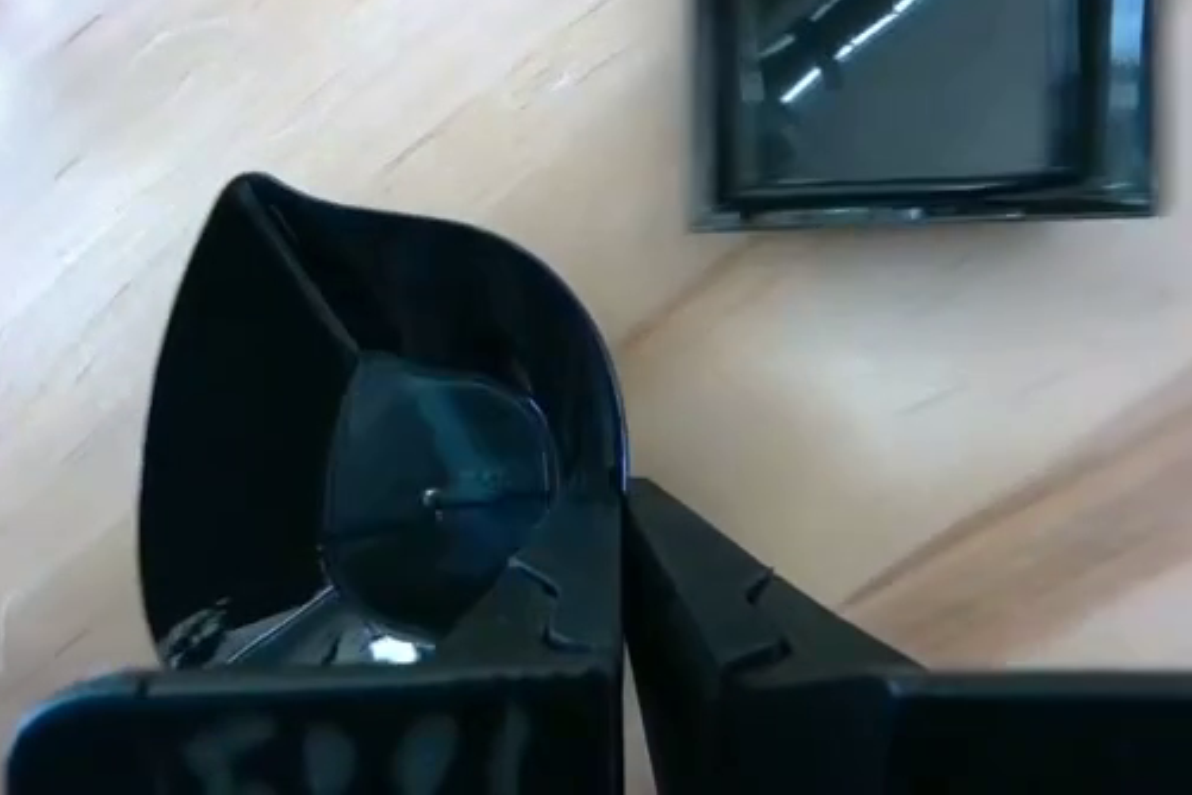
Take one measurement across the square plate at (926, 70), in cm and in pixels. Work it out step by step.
True size ~ 5.9 cm
Edge pixels: (703, 84), (1152, 84)
Size in pixels = 1152 - 703 = 449 px
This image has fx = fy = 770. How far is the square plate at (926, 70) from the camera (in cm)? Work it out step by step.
Distance = focal length * true size / size in pixels = 770 * 5.9 / 449 = 10.1 cm
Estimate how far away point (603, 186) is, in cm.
12.7
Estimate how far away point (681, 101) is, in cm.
12.5
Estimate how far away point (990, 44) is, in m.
0.109
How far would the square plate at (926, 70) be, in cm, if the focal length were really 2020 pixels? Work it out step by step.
Distance = focal length * true size / size in pixels = 2020 * 5.9 / 449 = 26.5 cm
